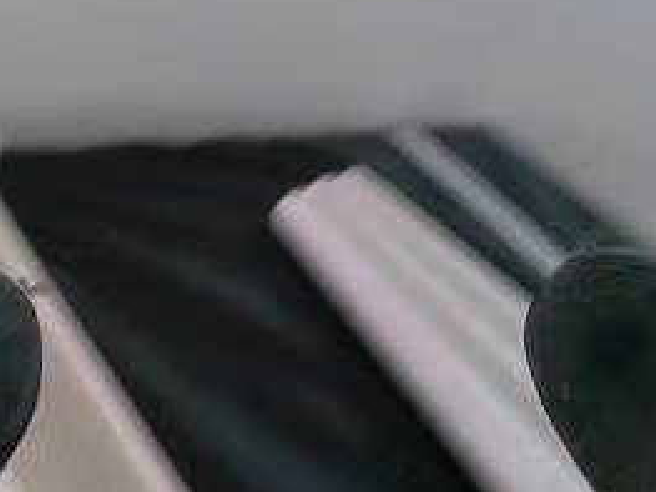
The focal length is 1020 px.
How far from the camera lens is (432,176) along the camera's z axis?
2.281 feet

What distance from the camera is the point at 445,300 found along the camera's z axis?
507 mm

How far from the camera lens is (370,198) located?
58.5 centimetres

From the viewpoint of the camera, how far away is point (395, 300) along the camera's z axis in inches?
19.52

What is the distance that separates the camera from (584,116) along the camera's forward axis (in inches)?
34.96

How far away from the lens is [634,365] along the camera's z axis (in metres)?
0.087

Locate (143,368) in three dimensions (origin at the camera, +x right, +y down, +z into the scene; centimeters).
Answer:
(-7.9, 5.2, 42.1)

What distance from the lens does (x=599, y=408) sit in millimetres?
92

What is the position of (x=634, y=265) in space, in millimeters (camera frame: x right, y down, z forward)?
(28, 2, 95)

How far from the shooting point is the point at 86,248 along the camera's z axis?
0.477m

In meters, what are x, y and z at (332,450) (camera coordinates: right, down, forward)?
(0.001, 0.085, 0.422)

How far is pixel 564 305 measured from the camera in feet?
0.326
